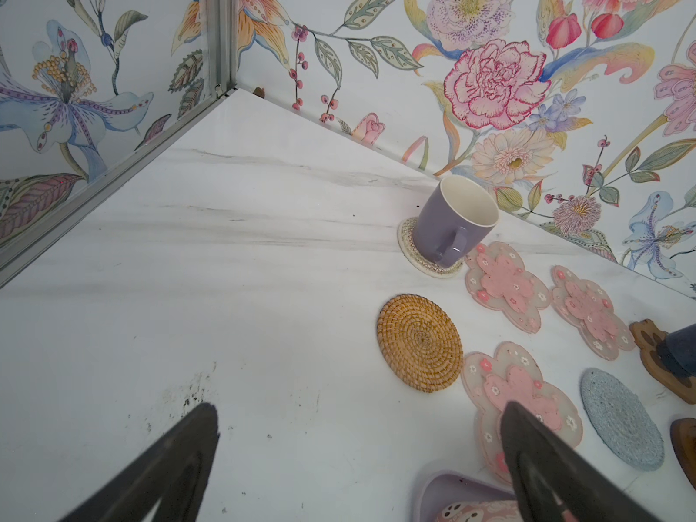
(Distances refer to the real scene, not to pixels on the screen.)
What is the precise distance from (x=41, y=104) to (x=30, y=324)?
20.5 centimetres

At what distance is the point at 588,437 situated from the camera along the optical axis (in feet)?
1.094

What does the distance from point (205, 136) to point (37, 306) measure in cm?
26.6

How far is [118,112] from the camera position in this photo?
38.3 cm

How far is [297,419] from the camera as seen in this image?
0.258 metres

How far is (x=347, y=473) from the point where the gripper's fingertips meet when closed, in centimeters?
19.1

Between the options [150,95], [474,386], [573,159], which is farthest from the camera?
[573,159]

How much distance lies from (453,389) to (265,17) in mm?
580

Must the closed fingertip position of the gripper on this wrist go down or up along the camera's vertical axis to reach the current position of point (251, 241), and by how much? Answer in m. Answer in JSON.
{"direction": "up", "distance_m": 0.070}

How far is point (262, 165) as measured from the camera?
0.422 meters

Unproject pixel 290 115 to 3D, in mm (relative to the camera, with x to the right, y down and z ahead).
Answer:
(-99, -239, 514)

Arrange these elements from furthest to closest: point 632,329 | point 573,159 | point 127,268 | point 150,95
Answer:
point 573,159
point 632,329
point 150,95
point 127,268

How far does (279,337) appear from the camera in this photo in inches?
11.52

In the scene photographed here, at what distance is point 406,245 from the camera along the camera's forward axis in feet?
1.355

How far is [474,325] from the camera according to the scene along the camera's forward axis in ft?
1.229

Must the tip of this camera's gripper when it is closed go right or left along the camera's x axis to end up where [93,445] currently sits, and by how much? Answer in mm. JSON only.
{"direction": "left", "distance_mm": 178}

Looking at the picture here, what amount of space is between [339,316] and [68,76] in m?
0.363

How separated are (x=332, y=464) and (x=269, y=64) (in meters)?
0.570

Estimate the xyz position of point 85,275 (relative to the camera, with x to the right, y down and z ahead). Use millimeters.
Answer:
(-234, 12, 272)

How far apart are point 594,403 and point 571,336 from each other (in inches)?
3.64

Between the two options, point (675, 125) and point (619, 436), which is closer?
point (619, 436)

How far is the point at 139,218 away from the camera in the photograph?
318mm

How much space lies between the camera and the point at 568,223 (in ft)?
1.963

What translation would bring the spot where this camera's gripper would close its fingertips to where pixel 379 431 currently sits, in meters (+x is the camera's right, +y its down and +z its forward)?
(0.026, 0.097, 0.176)

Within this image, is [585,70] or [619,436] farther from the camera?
[585,70]

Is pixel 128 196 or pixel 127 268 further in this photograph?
pixel 128 196

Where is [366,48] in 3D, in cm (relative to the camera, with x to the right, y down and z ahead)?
(3.1, -32.5, 47.1)
